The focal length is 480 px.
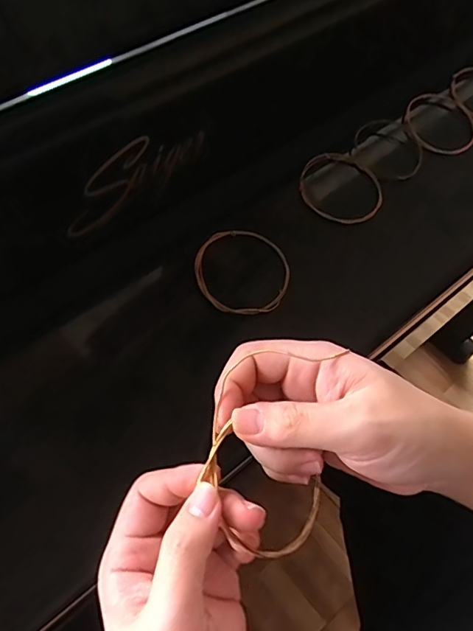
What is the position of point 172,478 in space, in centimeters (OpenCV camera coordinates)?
(-3.0, 7.6, 22.1)

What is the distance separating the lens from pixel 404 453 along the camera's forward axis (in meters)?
0.21

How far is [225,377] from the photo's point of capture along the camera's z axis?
231 mm

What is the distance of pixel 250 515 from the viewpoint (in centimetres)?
20.7

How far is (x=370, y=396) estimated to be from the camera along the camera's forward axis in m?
0.21

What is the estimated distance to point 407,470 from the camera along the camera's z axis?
21.3cm

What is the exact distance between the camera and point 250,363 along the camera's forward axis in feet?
0.77

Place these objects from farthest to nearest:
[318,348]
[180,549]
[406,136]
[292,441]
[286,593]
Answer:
[286,593], [406,136], [318,348], [292,441], [180,549]

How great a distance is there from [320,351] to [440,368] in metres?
1.06

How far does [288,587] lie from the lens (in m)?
0.92

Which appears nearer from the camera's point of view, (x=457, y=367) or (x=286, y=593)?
(x=286, y=593)

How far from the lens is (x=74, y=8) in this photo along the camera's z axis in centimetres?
78.6

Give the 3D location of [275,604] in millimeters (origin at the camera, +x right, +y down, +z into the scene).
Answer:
(74, 551, 909)

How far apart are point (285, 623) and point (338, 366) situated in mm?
873

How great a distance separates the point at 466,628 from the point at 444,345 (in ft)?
2.73

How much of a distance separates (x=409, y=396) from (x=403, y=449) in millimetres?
27

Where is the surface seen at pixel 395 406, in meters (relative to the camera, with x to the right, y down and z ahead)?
(0.072, 0.041, 0.215)

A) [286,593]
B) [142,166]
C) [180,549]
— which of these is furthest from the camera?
[286,593]

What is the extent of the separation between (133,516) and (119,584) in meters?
0.03

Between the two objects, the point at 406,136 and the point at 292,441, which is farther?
the point at 406,136

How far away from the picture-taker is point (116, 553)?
0.22 meters

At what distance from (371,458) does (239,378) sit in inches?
2.77

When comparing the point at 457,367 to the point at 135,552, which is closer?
the point at 135,552
